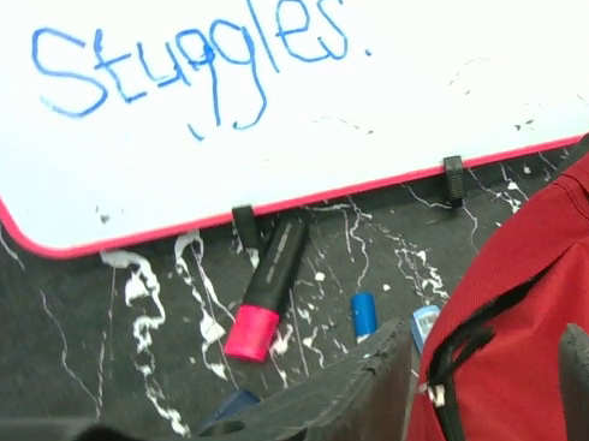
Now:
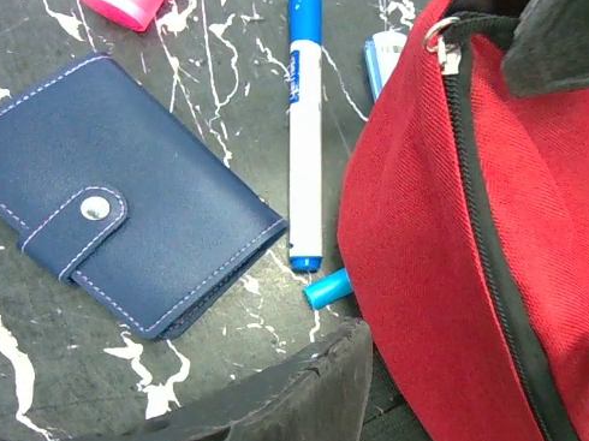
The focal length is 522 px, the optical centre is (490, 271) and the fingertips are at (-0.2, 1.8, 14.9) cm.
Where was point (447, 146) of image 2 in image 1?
out of view
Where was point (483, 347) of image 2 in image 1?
out of view
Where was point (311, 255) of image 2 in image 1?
out of view
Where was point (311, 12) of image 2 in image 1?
[368, 313]
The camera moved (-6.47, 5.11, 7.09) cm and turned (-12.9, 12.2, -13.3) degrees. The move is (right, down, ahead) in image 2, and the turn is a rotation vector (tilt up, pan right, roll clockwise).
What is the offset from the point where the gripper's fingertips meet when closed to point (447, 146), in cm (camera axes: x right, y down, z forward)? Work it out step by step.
Match in image 1: out of view, so can't triangulate
Estimated depth ≈ 14.3 cm
Right of the camera = (x − centre x) × depth / focal length = (447 − 490) × 14.3 / 522 = -1.2 cm
Down from the camera = (y − centre y) × depth / focal length = (146 − 271) × 14.3 / 522 = -3.4 cm
Offset = (right, down, depth) − fingertips = (-1.2, -3.4, 14.3) − (-0.2, 1.8, 14.9) = (-1.0, -5.2, -0.6) cm
If I closed now, would that point be between the fingertips? no
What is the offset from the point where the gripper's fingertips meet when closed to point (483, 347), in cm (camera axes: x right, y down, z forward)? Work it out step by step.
Match in image 1: out of view, so can't triangulate
Estimated depth ≈ 15.8 cm
Right of the camera = (x − centre x) × depth / focal length = (483 − 490) × 15.8 / 522 = -0.2 cm
Down from the camera = (y − centre y) × depth / focal length = (347 − 271) × 15.8 / 522 = 2.3 cm
Offset = (right, down, depth) − fingertips = (-0.2, 2.3, 15.8) − (-0.2, 1.8, 14.9) = (0.0, 0.5, 0.9) cm
If I closed now, would that point be between the fingertips? maybe
